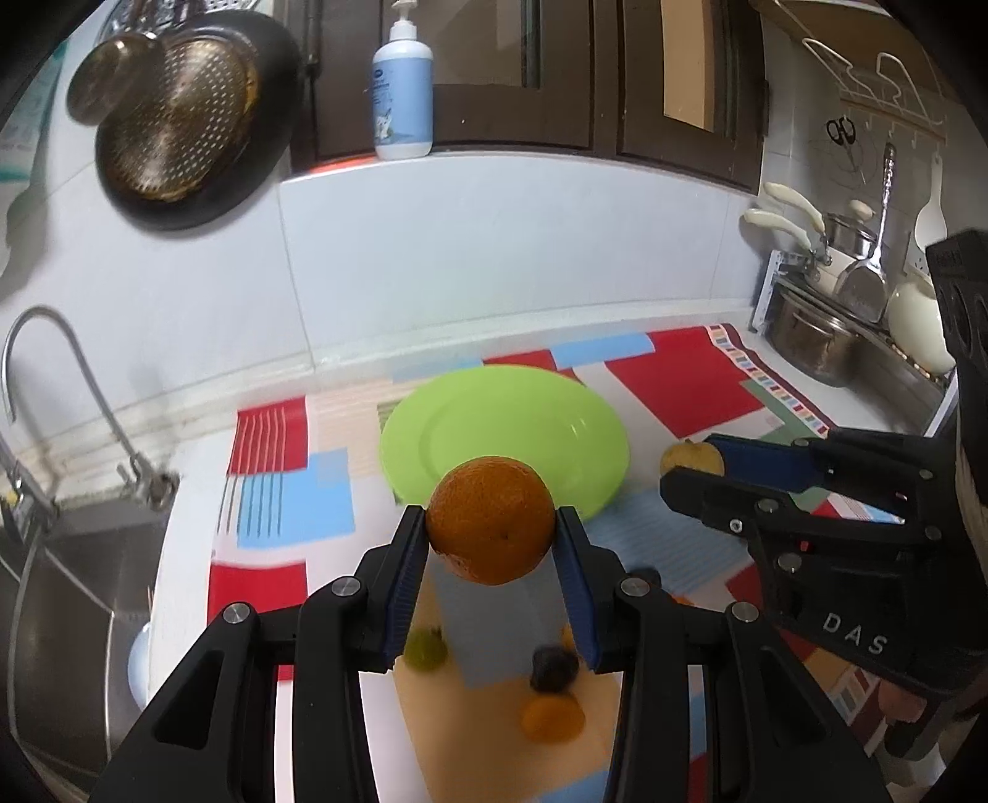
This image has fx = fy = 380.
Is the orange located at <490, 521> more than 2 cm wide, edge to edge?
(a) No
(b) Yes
(b)
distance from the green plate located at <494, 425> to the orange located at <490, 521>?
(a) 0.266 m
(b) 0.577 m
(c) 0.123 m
(a)
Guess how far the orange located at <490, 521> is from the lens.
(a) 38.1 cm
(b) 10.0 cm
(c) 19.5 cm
(b)
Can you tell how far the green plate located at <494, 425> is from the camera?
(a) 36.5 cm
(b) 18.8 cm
(a)
